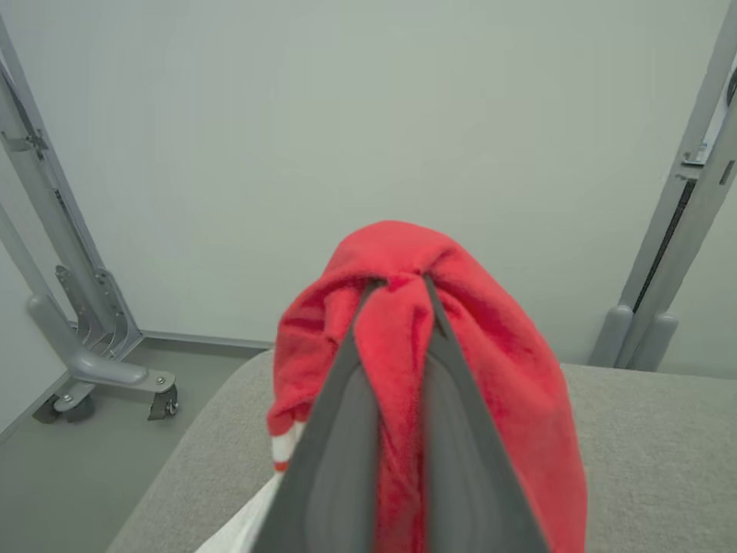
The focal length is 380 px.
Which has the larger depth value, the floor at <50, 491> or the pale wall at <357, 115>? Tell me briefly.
I'd go with the floor.

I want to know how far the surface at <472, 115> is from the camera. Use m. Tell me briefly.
Close to 0.486 m.

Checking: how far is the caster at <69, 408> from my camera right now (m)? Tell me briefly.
Roughly 0.709 m from the viewpoint.

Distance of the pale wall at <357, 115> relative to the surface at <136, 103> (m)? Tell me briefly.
I'd say 0.340 m.

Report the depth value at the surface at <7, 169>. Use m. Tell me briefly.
Approximately 0.586 m.

